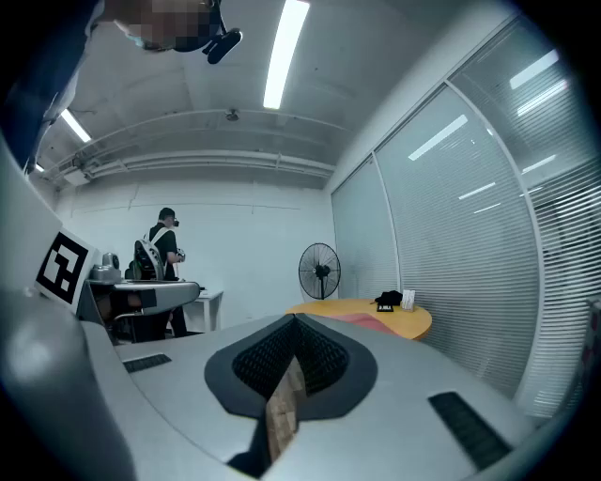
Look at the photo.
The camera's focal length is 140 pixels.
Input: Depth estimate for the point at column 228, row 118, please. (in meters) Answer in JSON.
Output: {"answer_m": 1.242}
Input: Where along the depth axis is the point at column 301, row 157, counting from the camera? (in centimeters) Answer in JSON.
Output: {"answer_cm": 245.7}
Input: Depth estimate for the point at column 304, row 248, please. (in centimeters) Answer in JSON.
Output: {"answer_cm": 221.8}
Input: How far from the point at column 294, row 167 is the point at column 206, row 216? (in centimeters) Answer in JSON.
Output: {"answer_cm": 156.3}
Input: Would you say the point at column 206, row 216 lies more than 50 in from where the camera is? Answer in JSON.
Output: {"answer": true}
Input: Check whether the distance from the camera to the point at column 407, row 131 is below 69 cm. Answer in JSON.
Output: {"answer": false}
